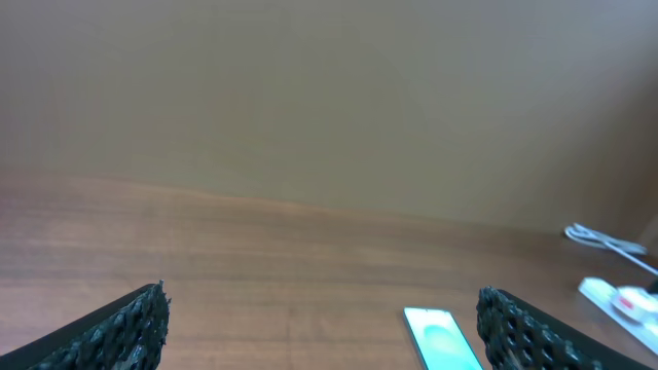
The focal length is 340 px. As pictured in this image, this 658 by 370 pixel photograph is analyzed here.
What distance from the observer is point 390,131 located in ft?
2.114

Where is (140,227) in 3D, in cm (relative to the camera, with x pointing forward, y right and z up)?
(48.4, -27.7, -6.1)

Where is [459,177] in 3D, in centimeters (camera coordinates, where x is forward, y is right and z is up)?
(71.6, 27.8, 1.9)

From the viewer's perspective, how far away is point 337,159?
0.652 meters

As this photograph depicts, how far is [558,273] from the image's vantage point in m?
0.638

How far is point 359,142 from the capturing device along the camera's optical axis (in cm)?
64.4

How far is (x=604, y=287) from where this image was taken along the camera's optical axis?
0.572 metres

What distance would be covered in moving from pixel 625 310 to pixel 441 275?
0.278 meters

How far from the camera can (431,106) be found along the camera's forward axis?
0.638 m

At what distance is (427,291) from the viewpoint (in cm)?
49.5

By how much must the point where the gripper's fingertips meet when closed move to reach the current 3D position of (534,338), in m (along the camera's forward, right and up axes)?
(-0.020, 0.048, -0.001)

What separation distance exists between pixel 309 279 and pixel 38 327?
11.36 inches

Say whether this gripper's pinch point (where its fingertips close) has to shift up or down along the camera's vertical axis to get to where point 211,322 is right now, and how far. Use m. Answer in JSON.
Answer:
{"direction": "down", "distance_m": 0.113}

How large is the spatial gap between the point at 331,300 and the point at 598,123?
71.4cm

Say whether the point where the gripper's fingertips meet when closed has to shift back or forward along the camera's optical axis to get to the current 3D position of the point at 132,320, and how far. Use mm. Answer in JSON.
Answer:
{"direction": "back", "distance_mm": 17}

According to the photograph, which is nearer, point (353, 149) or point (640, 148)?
point (353, 149)

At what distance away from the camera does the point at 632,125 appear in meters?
0.737

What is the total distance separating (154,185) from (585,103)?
2.891 feet

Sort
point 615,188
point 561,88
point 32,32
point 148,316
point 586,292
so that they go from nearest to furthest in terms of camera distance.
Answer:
point 148,316
point 32,32
point 586,292
point 561,88
point 615,188

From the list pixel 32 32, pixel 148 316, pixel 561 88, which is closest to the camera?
pixel 148 316

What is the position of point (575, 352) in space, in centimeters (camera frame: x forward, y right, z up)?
(6.4, 4.7, -3.2)

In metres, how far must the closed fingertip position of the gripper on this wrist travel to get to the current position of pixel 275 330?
0.305

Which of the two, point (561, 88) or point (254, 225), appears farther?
point (561, 88)

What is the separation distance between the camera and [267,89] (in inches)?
22.64

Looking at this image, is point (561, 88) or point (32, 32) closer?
point (32, 32)

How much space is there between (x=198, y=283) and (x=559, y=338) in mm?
407

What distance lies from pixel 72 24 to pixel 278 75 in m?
0.309
